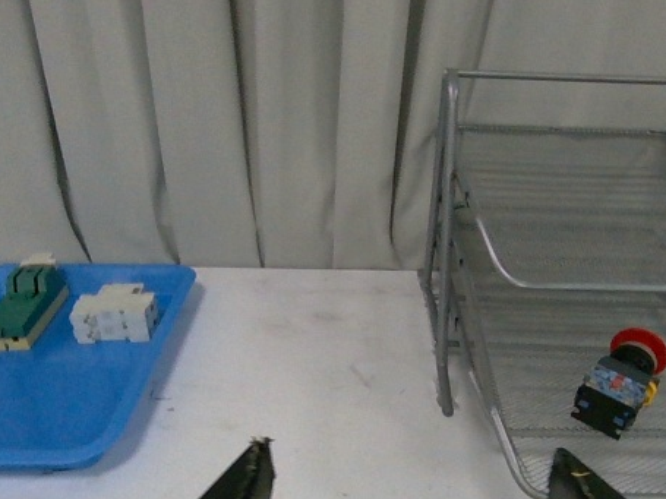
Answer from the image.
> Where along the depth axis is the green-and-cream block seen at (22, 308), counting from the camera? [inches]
23.9in
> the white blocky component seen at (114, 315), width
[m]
0.084m
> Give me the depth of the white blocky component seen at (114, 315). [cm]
59.3cm
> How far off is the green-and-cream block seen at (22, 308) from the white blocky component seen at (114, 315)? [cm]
10.4cm
